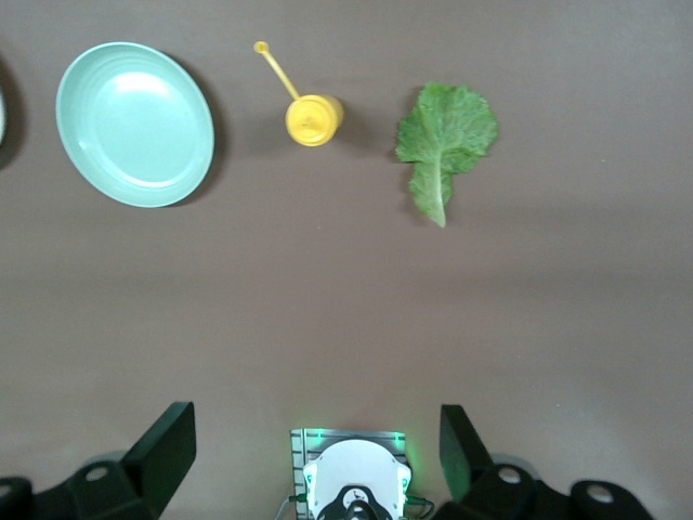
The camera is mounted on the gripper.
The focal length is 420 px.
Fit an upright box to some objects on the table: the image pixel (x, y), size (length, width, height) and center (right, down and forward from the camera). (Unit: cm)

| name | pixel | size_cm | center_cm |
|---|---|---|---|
| green lettuce leaf | [448, 129] | [15.0, 10.8, 3.2] | [11.6, -14.1, 52.2] |
| turquoise plate | [130, 118] | [19.8, 19.6, 1.7] | [-27.3, -17.1, 54.5] |

